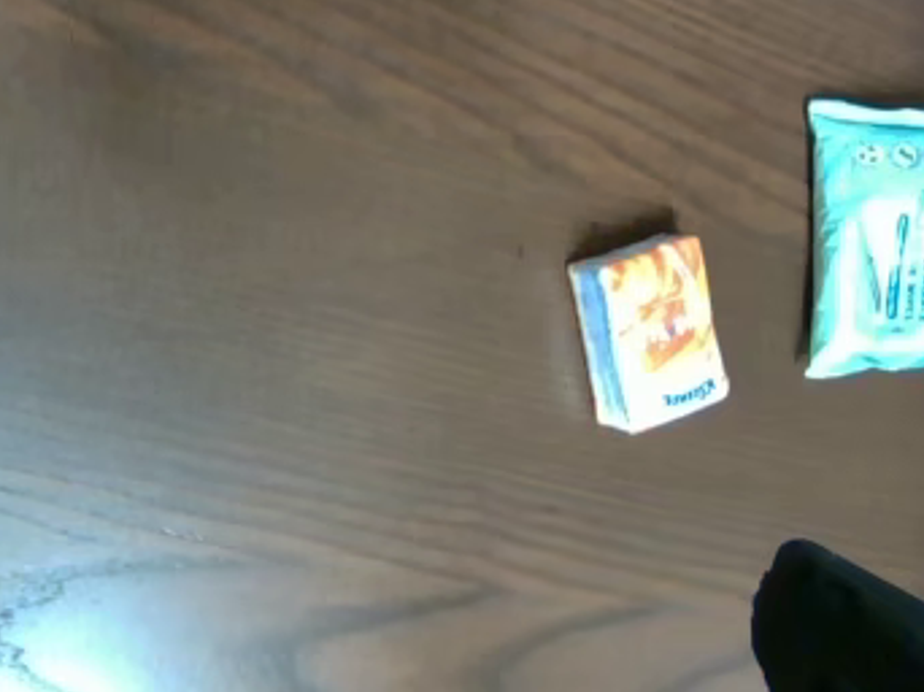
The lateral shift required before the jaws line up with the packet at (901,158) is 11 inches to the right.
The approach-axis offset between the TCP and the packet at (901,158) is 13 inches.
